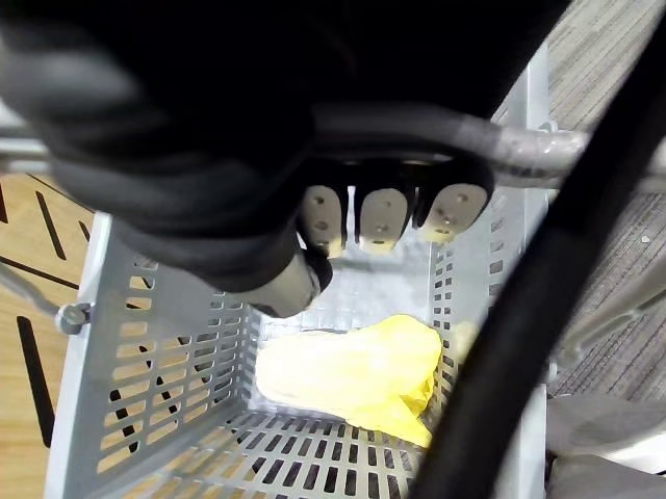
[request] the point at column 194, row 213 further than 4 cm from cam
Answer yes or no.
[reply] Yes.
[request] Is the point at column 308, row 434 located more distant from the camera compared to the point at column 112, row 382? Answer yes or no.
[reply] Yes.
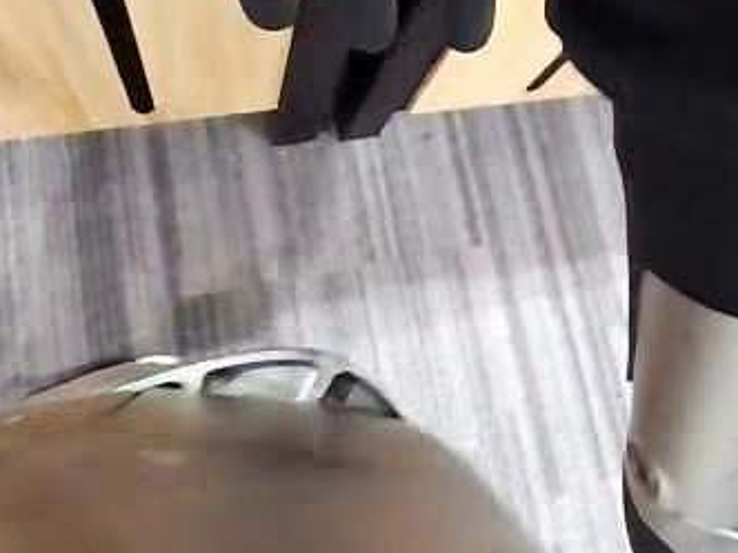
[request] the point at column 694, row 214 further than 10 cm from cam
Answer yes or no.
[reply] No.
